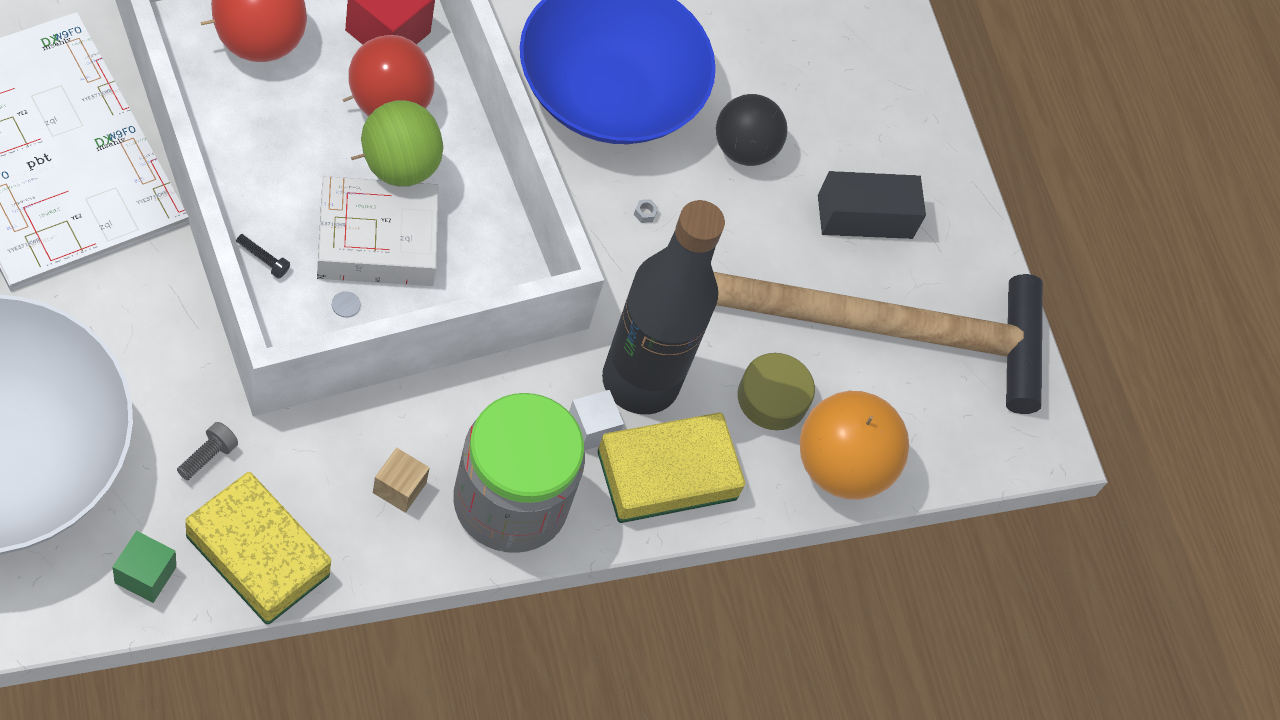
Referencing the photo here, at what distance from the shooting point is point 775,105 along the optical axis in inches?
64.46

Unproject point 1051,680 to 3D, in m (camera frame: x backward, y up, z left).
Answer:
(-2.511, -0.386, -0.496)

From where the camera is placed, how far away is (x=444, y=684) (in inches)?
93.65

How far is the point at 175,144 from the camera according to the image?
1.517 metres

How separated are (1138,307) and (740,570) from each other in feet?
2.266

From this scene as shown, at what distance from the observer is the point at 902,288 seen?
5.379 ft

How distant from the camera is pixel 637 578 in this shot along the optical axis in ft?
8.135

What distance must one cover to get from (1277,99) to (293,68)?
1808 millimetres

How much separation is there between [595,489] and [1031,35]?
1663 millimetres

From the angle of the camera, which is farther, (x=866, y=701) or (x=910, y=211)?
(x=866, y=701)

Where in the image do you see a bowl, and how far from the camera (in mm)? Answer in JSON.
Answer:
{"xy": [618, 66], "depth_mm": 1686}

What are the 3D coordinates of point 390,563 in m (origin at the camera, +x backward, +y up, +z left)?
(-1.461, -0.143, 0.175)

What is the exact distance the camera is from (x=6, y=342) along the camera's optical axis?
1.454m

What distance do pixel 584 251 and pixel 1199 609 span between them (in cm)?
135.7

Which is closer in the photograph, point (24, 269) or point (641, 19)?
point (24, 269)

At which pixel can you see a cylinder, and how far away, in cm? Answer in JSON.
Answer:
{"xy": [776, 391], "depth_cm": 155.1}

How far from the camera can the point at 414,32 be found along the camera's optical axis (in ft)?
5.387

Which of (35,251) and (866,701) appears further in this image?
(866,701)

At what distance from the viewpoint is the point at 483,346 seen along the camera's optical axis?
1533 millimetres
